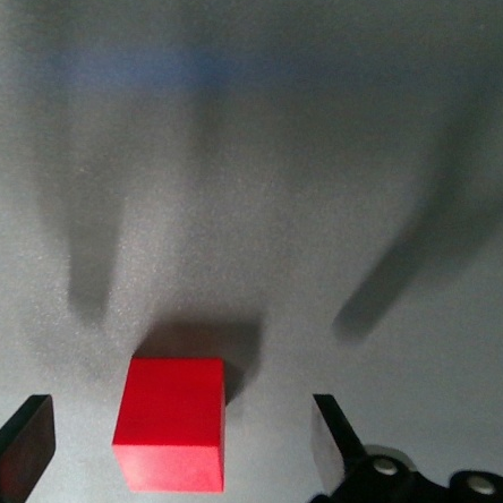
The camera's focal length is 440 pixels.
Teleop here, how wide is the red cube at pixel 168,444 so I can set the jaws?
1.4in
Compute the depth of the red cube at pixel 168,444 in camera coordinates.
5.5in
